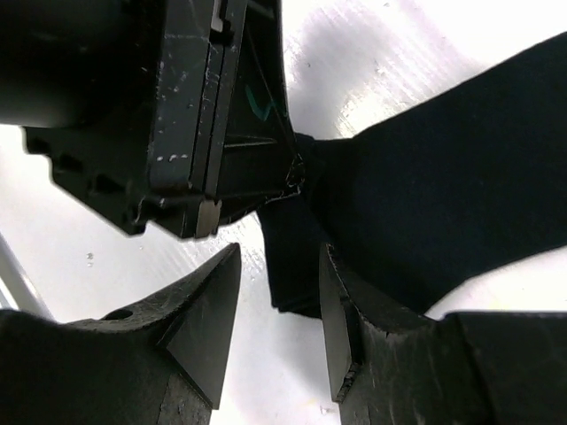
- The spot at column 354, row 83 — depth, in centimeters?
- 17.2 cm
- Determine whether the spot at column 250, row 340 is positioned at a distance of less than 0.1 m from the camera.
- no
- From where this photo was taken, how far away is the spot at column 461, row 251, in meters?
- 0.158 m
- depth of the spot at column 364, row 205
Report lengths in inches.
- 6.6 in
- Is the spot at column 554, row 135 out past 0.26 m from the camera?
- no
